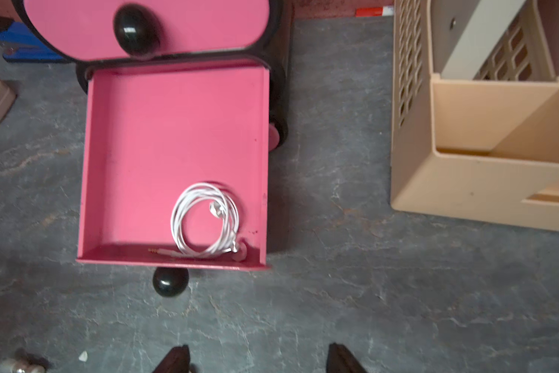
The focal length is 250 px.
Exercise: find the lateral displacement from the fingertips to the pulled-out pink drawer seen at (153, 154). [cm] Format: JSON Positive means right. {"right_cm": -10.2}
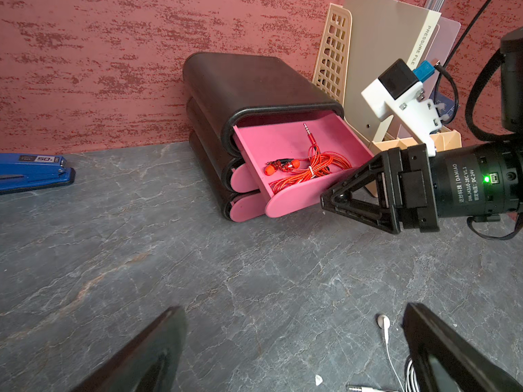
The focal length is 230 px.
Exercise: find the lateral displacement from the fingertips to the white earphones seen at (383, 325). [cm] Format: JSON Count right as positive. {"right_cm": 11.5}
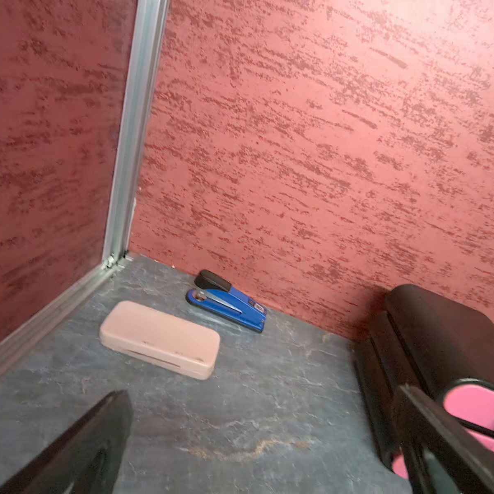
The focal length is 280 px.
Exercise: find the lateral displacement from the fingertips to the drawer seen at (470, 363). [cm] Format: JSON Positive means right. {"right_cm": 25.1}
